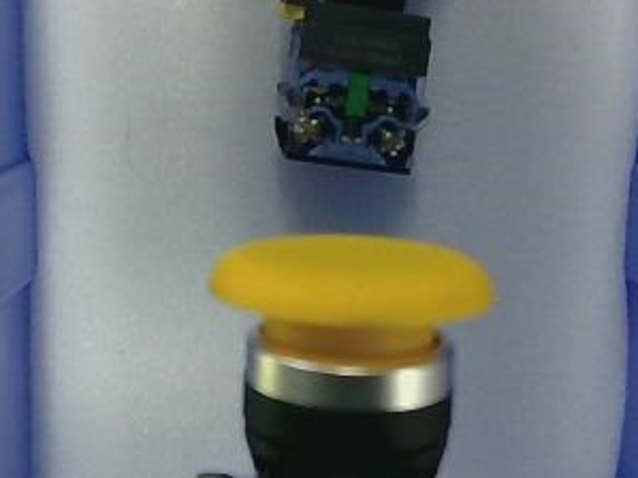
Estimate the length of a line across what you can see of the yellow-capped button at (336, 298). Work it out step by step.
Physical span ≈ 4.1 cm
Edge pixels: (211, 289), (483, 310)
Span in the image = √((483 − 211)² + (310 − 289)²) = 273 px
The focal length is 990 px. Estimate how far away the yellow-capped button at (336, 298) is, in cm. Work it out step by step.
Distance = focal length × physical span ÷ span in the image = 990 × 4.1 ÷ 273 = 14.9 cm
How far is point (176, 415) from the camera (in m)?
0.30
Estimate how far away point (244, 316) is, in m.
0.30
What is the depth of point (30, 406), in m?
0.30
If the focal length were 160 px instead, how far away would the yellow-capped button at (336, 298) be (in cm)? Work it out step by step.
Distance = focal length × physical span ÷ span in the image = 160 × 4.1 ÷ 273 = 2.4 cm
